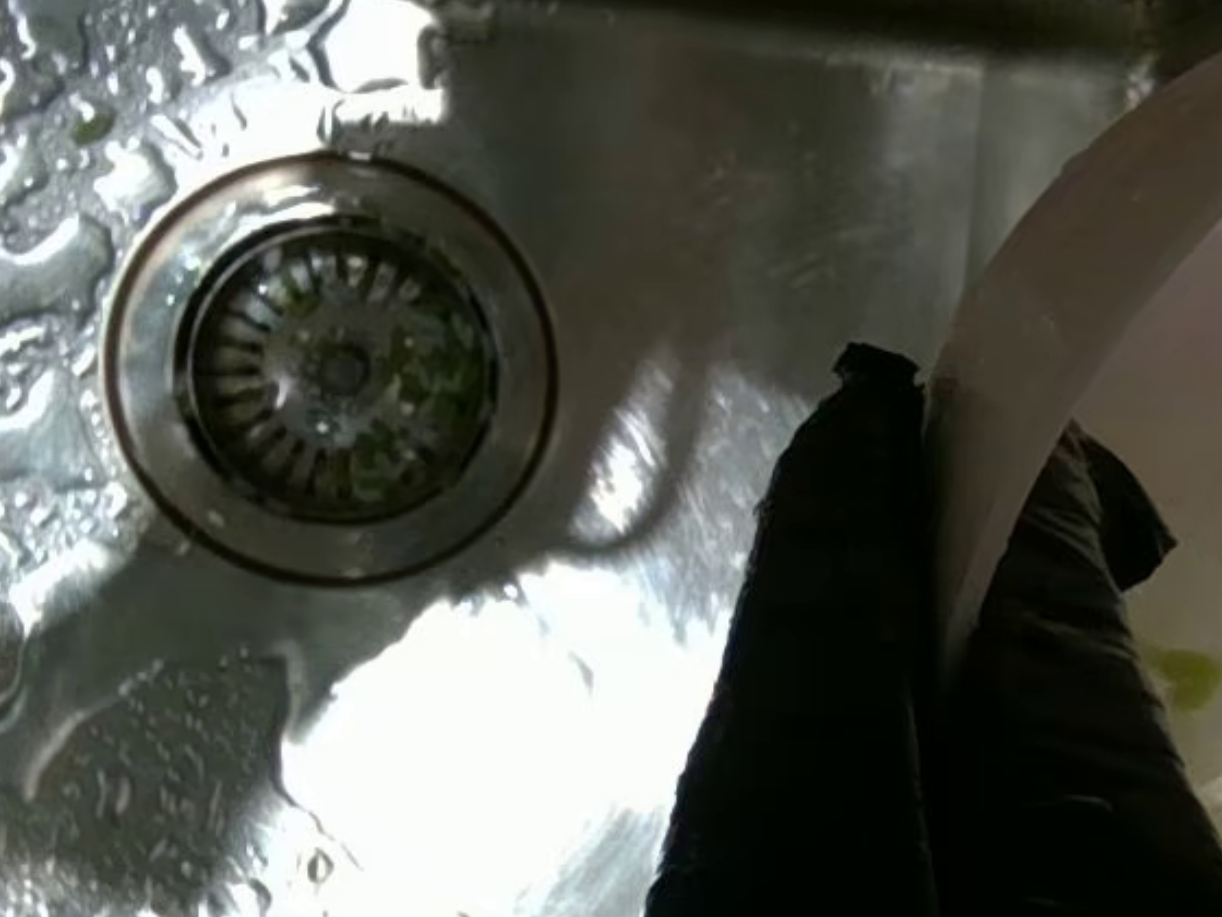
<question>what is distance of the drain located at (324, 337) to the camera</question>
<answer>About 38.7 centimetres.</answer>
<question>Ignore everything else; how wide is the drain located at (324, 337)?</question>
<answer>11.7 centimetres, roughly.</answer>
